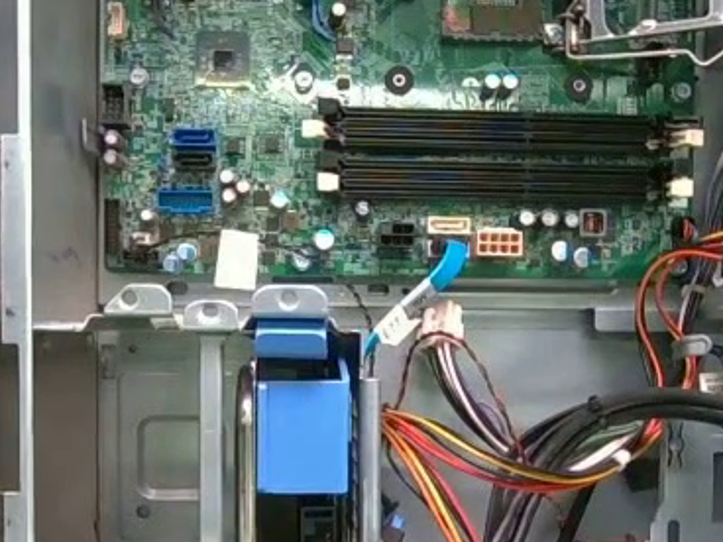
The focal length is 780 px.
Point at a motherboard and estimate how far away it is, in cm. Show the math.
Location: (346, 79)
Endpoints: (103, 72), (694, 75)
Span in pixels = sqrt((694 - 103)^2 + (75 - 72)^2) = 591 px
Actual span: about 24.5 cm
Distance from the camera = focal length * actual span / span in pixels = 780 * 24.5 / 591 = 32.3 cm
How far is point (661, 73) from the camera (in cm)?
32.4
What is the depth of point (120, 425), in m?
0.332
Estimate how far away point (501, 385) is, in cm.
33.8
